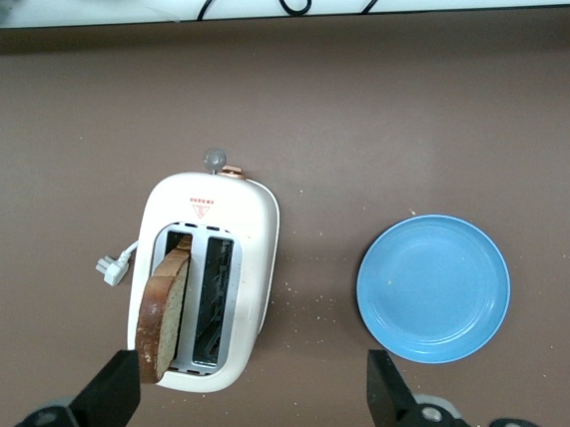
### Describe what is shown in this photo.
A toaster with a slice of bread in one slot sits on a brown surface scattered with crumbs, and a round plate lies to its right. The dark gripper fingers are visible at the bottom edge, and black cables cross a white area at the top.

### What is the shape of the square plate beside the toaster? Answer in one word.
Round

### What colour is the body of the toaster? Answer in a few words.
White or off-white

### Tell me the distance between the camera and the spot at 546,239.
Roughly 20.7 inches.

